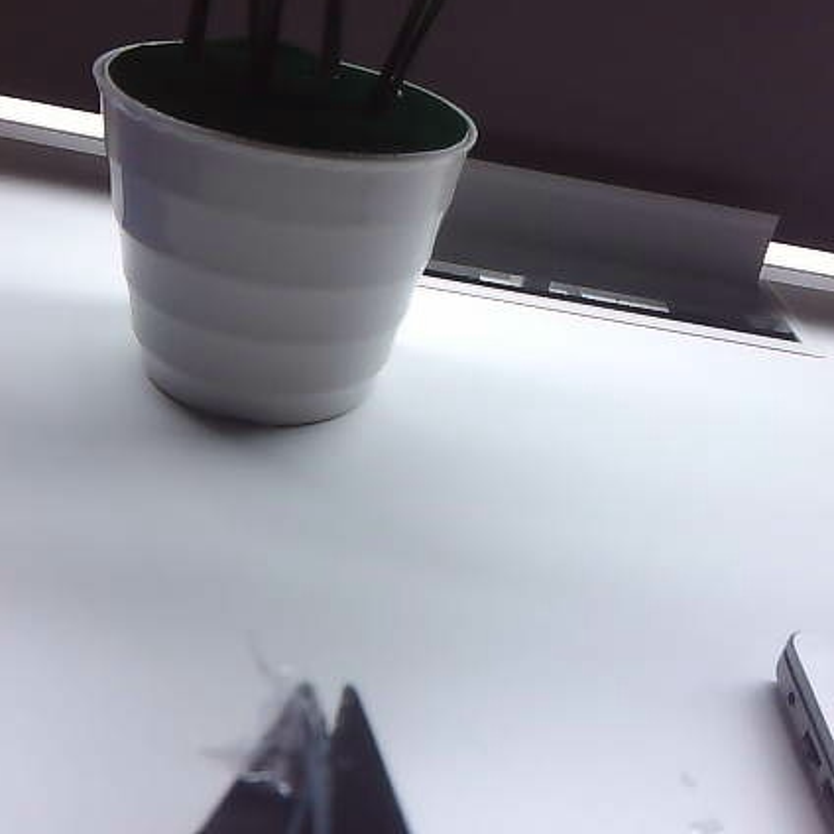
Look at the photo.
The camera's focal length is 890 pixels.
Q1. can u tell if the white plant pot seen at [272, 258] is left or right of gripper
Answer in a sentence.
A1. To bring the tool in line with the white plant pot seen at [272, 258], nudge it left.

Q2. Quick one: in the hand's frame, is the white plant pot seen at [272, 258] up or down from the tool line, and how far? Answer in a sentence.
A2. In the gripper's own frame, the vertical correction needed to align with the white plant pot seen at [272, 258] is 2.0 in down.

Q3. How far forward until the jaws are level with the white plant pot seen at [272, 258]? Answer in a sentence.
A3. In the gripper's forward direction, the gap from the tips to the white plant pot seen at [272, 258] measures 10.0 in.

